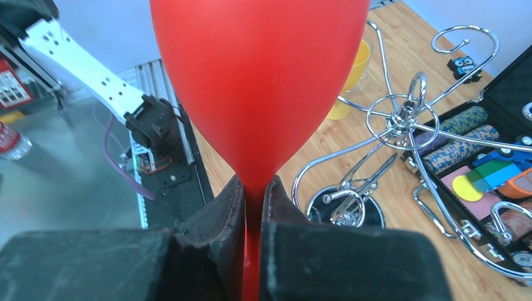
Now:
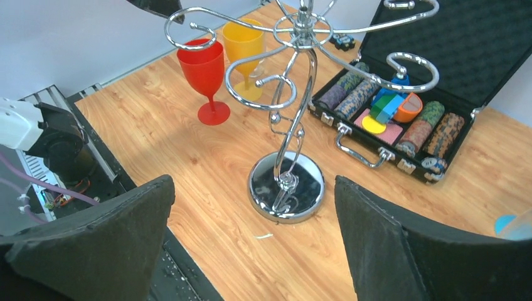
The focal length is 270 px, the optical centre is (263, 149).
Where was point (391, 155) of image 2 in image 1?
[476, 234]
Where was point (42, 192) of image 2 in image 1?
[137, 156]
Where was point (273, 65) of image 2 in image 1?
[372, 83]
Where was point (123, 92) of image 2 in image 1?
hidden
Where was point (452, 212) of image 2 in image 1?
out of view
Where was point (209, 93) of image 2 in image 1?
hidden
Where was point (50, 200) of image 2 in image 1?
[140, 166]
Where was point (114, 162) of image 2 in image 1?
[194, 144]
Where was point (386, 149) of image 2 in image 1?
[472, 225]
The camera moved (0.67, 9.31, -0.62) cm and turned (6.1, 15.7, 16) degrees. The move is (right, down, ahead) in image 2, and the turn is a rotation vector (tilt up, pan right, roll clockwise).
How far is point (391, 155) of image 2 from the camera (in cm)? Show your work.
Match in image 1: (476, 234)
Lens distortion: small
With the camera's turn undone = (476, 234) rotated by (-6.1, -15.7, -16) degrees = (395, 205)
Shift in y = 205 - 155 = 50 px
Pixels from centre = 205 - 149 = 56 px
Depth = (focal length * move down - pixels from centre * move ahead) / shift = (270 * 9.31 - 56 * (-0.62)) / 50 = (2513.7 - (-34.72)) / 50 = 2548.42 / 50 = 51.0 cm
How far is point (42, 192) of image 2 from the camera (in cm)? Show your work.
Match in image 1: (137, 156)
Lens distortion: small
With the camera's turn undone = (137, 156) rotated by (-6.1, -15.7, -16) degrees = (42, 243)
Shift in y = 243 - 192 = 51 px
Pixels from centre = 243 - 149 = 94 px
Depth = (focal length * move down - pixels from centre * move ahead) / shift = (270 * 9.31 - 94 * (-0.62)) / 51 = (2513.7 - (-58.28)) / 51 = 2571.98 / 51 = 50.4 cm
